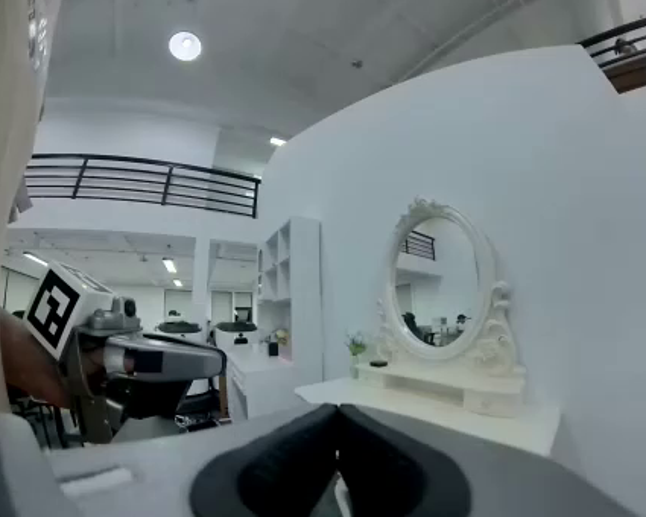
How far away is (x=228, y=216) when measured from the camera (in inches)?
148.70

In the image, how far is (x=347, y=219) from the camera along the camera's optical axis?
162.5cm

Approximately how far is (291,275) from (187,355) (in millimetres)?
1563

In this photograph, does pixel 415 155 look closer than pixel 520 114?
No

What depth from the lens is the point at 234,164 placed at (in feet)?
15.056

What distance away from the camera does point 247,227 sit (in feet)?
12.693

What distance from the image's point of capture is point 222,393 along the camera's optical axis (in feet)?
7.304

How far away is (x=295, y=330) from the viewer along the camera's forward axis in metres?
1.624

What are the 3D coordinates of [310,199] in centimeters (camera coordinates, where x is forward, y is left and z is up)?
(219.5, 11.8, 56.1)

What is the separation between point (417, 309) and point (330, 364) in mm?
859

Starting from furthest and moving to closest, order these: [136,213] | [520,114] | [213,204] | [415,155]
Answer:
[213,204] > [136,213] > [415,155] > [520,114]

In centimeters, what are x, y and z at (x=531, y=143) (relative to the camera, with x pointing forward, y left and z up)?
(64.5, -77.0, 46.7)

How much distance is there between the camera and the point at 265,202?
3632mm

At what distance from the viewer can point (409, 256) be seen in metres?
1.113

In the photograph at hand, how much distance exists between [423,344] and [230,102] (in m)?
5.206

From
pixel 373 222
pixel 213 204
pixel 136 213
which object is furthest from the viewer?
pixel 213 204

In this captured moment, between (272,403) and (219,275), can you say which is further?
(219,275)

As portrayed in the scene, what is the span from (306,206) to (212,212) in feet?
7.156

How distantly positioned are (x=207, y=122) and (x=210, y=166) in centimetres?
115.7

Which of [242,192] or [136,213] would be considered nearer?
[136,213]

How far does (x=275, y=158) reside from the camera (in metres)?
3.489

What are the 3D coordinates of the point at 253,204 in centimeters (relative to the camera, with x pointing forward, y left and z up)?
(408.1, 125.4, 98.2)

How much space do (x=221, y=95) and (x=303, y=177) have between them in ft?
10.469
